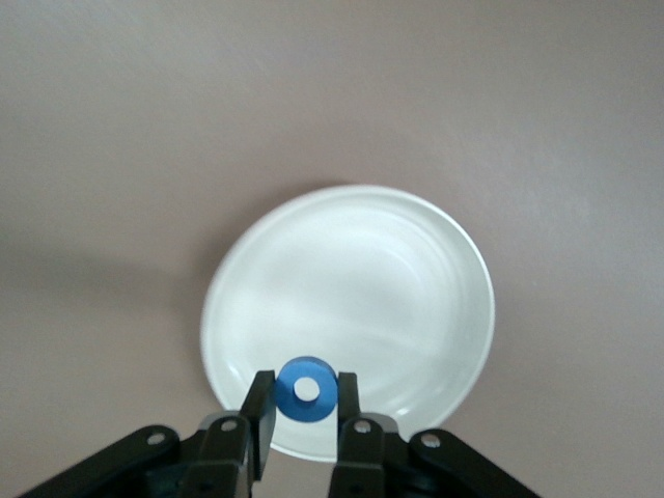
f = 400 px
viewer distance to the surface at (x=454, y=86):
26.6cm
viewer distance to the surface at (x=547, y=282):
31.5cm
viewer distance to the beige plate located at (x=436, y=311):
29.3cm
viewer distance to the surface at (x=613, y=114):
29.1cm
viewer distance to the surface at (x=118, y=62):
22.8cm
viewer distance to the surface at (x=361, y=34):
24.7cm
